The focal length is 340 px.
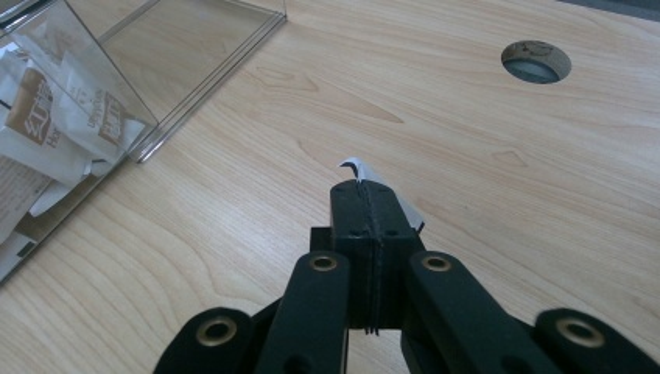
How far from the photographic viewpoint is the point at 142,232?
0.700 ft

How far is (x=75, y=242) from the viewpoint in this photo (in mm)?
214

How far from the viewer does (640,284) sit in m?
0.17

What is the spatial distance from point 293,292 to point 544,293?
0.543 ft

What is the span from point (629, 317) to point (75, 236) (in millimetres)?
317

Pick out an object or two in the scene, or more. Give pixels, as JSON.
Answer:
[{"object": "small white sachet", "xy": [354, 165]}]

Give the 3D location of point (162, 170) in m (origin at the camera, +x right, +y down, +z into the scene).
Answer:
(-0.117, -0.011, 0.237)

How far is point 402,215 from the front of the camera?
9.2 centimetres

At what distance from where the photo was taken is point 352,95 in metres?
0.26

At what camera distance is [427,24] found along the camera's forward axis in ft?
0.96

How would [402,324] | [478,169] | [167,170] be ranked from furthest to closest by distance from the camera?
1. [167,170]
2. [478,169]
3. [402,324]

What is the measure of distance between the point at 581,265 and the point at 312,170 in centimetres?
16.2

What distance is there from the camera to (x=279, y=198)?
21.7cm

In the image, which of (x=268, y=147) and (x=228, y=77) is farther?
(x=228, y=77)

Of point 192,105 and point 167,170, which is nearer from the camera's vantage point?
point 167,170

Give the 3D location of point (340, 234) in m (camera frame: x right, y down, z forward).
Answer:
(0.003, 0.012, 0.083)

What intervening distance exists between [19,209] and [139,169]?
0.07 m

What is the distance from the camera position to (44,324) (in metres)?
0.19
